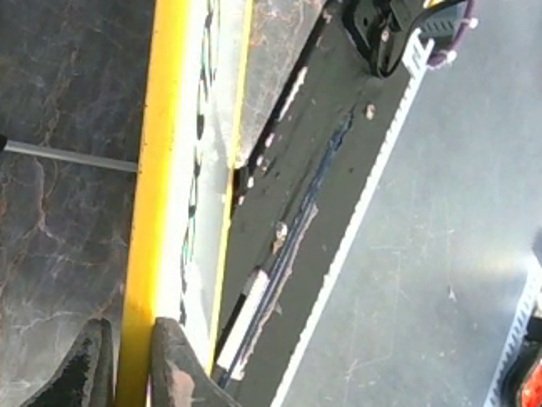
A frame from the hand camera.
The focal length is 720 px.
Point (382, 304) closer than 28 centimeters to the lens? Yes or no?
no

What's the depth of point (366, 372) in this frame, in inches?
23.5 inches

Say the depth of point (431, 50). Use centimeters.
63.9 centimeters

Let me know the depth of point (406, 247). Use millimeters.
634 millimeters

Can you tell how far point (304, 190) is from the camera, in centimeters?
51.4 centimeters

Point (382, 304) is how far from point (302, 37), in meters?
0.234 meters

